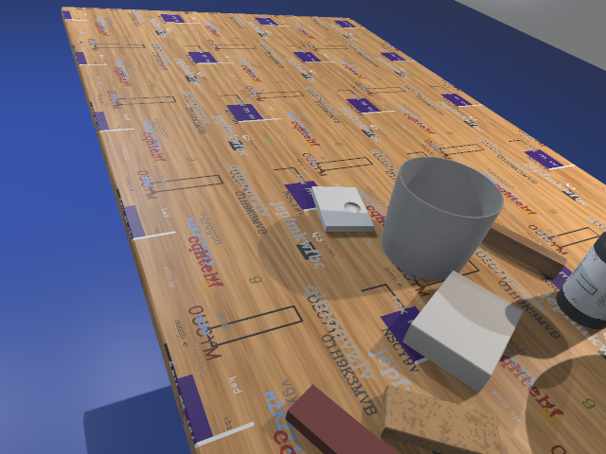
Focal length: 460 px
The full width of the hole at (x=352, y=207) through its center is 22 mm.
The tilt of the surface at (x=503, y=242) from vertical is 0°.
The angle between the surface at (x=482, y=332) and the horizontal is 0°.
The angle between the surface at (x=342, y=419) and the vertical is 90°.
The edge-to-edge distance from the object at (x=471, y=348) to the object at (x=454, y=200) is 8 mm.
